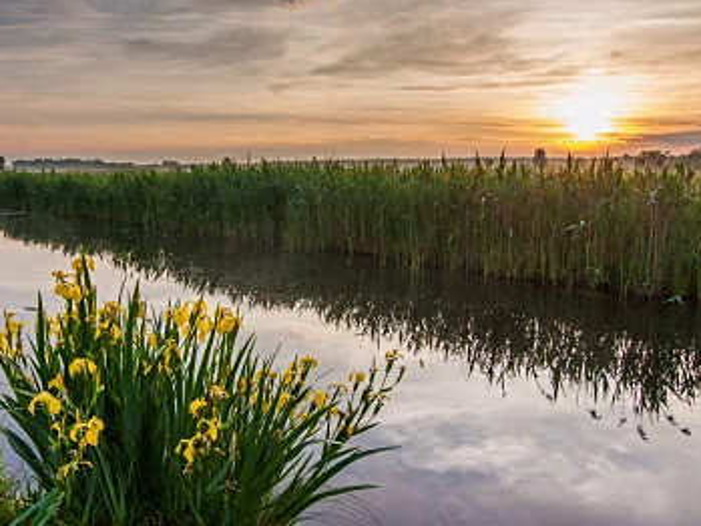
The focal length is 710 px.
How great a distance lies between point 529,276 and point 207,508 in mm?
9394

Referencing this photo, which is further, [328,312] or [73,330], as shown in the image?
[328,312]

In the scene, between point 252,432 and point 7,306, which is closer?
point 252,432

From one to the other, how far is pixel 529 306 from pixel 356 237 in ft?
17.3

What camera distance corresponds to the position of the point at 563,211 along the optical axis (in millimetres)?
10975

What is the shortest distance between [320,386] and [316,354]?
1.28m

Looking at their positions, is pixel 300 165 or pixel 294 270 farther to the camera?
pixel 300 165

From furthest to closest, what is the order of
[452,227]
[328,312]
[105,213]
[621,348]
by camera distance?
[105,213]
[452,227]
[328,312]
[621,348]

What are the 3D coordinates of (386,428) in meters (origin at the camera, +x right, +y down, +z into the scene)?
(0.26, 1.25, 5.50)

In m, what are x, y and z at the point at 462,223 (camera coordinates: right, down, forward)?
(1.89, -0.68, 12.26)

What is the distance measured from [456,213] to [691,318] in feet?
13.8

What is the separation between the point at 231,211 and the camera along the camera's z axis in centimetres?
1761

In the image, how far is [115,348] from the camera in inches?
113

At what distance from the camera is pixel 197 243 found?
672 inches

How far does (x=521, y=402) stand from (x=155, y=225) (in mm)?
16209

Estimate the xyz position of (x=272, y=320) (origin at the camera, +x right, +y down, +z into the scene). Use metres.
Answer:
(-1.00, 0.72, 8.95)

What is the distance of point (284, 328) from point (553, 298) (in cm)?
416

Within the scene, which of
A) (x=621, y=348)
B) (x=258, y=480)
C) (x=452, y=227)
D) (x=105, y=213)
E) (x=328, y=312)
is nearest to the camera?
(x=258, y=480)

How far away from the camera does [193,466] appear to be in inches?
108

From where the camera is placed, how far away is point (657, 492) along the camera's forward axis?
4701 millimetres

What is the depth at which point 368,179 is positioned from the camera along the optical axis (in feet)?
48.6

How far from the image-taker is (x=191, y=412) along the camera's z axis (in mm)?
2580

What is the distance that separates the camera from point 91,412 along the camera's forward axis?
2790 mm
